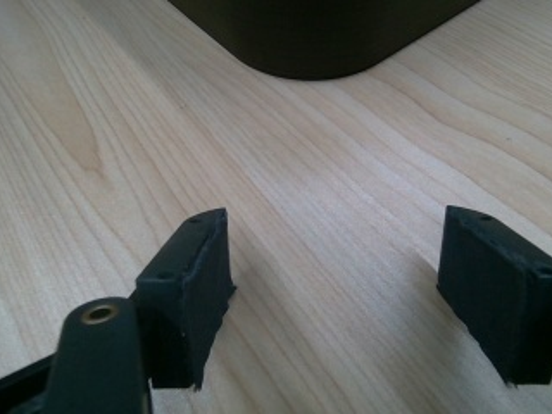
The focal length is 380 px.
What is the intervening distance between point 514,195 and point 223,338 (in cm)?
10.0

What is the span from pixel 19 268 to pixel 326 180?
96 millimetres

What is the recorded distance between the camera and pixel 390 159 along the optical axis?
126mm

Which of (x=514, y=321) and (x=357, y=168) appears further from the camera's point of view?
(x=357, y=168)

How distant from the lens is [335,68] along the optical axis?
0.468 feet

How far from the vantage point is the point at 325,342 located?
0.319 ft

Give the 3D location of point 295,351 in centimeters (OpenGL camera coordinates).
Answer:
(0.5, -3.7, -9.7)

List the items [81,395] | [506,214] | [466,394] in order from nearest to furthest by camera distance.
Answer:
[81,395], [466,394], [506,214]

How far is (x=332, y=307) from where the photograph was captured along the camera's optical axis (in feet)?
0.334

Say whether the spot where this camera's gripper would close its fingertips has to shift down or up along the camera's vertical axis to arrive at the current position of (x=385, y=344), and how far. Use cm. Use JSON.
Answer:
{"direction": "down", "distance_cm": 2.9}

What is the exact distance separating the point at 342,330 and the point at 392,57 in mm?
114

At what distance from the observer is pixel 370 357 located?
0.094 meters

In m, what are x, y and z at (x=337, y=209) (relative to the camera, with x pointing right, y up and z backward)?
(0.020, -0.001, -0.118)

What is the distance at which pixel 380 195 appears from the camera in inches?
4.69

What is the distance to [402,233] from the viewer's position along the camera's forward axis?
11.2 cm

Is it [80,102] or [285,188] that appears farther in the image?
[80,102]

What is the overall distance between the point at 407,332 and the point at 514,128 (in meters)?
0.087

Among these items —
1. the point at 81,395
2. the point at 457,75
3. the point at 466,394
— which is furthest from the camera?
the point at 457,75

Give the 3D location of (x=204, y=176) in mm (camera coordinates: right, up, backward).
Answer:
(-24, 10, -128)

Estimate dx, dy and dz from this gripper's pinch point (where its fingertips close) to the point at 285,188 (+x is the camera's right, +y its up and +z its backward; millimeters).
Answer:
(-14, 12, -12)

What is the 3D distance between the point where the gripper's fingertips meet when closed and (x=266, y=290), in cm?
2.6

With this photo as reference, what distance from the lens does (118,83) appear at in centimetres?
15.5

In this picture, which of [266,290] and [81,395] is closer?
[81,395]

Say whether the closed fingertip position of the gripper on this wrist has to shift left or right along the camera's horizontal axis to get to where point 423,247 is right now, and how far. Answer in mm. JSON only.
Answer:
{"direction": "right", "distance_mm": 27}

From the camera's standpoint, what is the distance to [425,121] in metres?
0.134

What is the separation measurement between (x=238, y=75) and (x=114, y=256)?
8.5cm

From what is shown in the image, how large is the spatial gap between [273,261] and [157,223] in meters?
0.039
